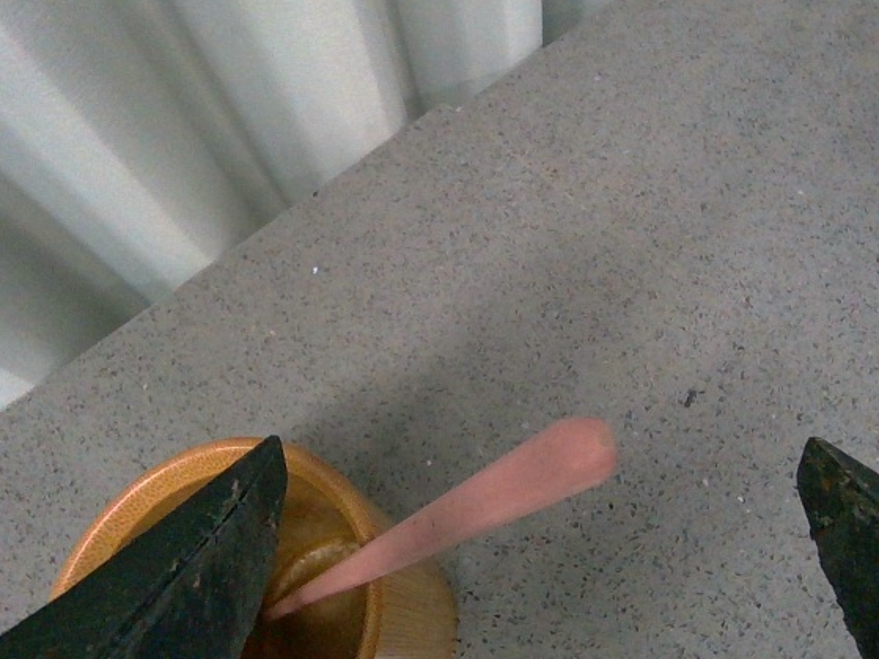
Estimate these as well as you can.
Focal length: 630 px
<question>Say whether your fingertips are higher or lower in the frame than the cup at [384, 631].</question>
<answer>higher</answer>
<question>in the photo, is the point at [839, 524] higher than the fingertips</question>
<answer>no</answer>
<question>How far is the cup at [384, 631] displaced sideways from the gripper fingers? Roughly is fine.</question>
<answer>left 3 centimeters</answer>
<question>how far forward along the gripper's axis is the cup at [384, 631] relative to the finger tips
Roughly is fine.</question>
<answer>1 centimeter</answer>
